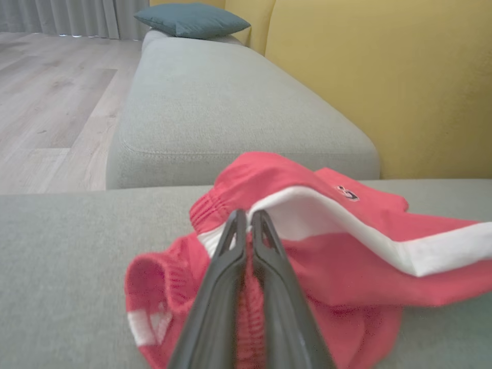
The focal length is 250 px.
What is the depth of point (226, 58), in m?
0.910
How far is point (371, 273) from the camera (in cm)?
14.7
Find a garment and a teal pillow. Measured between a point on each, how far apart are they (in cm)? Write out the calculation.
Garment: at (355, 257), depth ≈ 14.1 cm
Teal pillow: at (192, 19), depth ≈ 125.1 cm
Offset across the image ≈ 99.5 cm
Depth offset = 125.1 - 14.1 = 111.0 cm
Distance = sqrt(offset across the image^2 + depth offset^2) = sqrt(99.5^2 + 111.0^2) = 149.1 cm
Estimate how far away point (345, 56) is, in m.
0.707
